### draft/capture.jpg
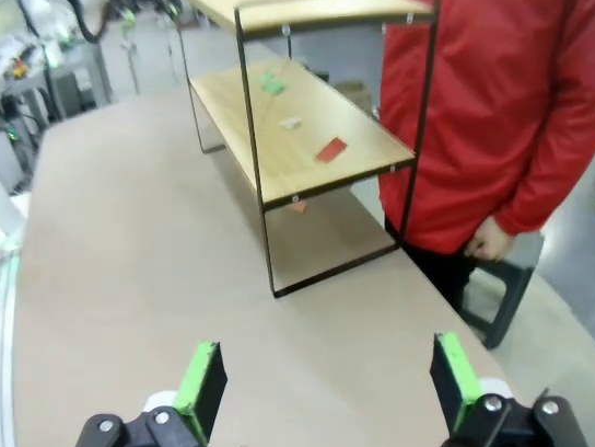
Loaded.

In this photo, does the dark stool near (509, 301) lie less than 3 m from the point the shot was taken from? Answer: Yep
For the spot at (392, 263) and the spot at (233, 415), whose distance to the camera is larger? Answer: The spot at (392, 263)
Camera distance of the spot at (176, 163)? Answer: Approximately 0.768 m
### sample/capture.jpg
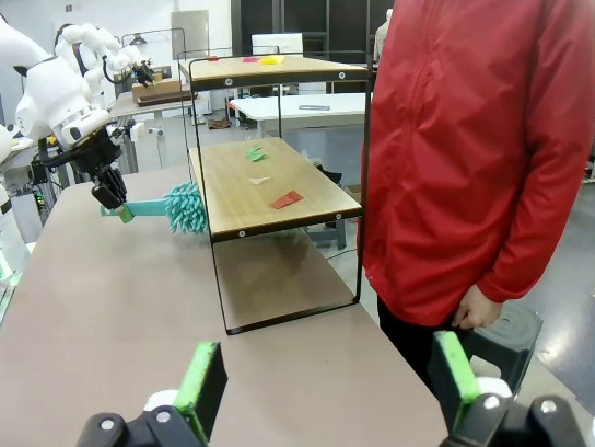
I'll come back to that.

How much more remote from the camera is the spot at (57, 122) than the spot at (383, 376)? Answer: Approximately 0.142 m
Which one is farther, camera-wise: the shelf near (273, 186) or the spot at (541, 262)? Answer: The shelf near (273, 186)
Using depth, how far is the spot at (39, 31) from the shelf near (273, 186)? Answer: Approximately 6.466 m
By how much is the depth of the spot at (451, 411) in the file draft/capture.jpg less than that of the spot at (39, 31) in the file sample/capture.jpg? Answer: 4.621 m
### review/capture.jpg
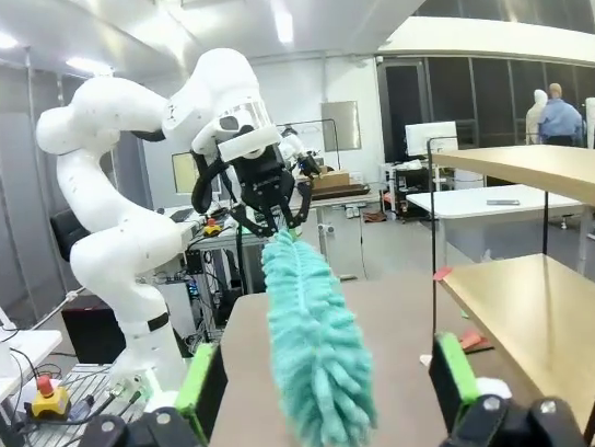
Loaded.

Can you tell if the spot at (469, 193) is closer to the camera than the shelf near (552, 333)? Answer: Nope
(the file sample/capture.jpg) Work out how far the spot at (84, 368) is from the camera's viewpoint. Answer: Approximately 0.468 m
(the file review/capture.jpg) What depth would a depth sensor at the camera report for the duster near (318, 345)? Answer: Approximately 0.252 m
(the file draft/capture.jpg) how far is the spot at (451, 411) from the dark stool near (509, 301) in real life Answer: Approximately 1.230 m
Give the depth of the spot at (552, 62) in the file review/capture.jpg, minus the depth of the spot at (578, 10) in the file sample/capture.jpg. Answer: 5.807 m
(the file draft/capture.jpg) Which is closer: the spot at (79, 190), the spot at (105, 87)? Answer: The spot at (79, 190)
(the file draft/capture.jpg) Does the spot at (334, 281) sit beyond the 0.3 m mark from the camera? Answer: Yep
